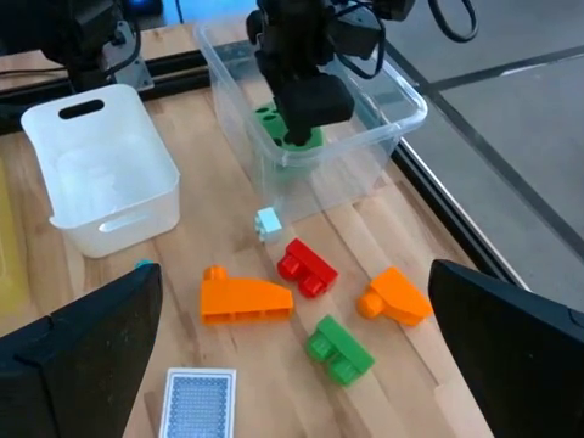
(1) gripper aperture needed for the green block @ <338, 347>? Tell me briefly.
Solution: The breadth of the green block @ <338, 347> is about 6.2 centimeters.
(2) What's the camera's distance to the orange block @ <243, 296>? Tell me briefly.
Solution: Along the camera's viewing axis, the orange block @ <243, 296> is 41.0 centimeters out.
(3) What's the depth to the green block @ <338, 347>? Tell me briefly.
Solution: The camera sees the green block @ <338, 347> at a depth of 38.8 centimeters.
(4) distance from camera to the red block @ <303, 268>? Tell me briefly.
Solution: The red block @ <303, 268> sits 44.0 centimeters from the camera.
